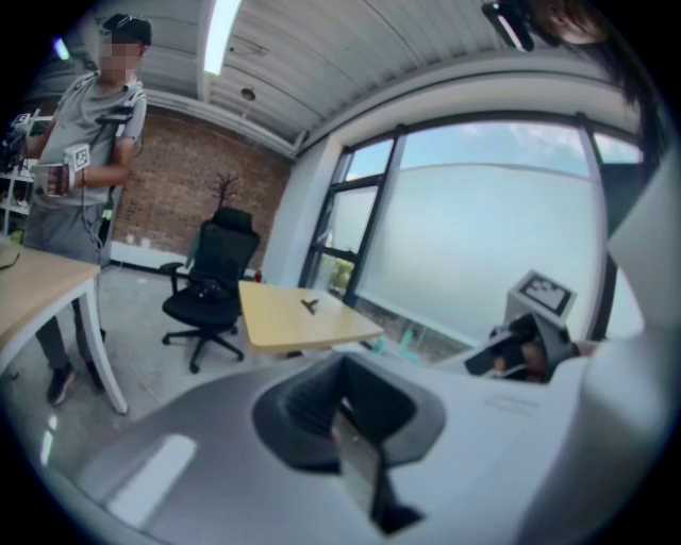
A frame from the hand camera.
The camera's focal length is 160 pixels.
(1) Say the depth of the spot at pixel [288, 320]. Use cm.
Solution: 60.5 cm
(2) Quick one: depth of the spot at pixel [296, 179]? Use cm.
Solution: 242.6 cm
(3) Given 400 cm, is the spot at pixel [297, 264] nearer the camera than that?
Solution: yes
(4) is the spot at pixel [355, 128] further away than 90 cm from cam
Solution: yes
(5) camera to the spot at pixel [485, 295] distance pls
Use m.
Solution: 0.805 m
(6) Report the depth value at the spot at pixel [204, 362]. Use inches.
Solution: 35.5 in
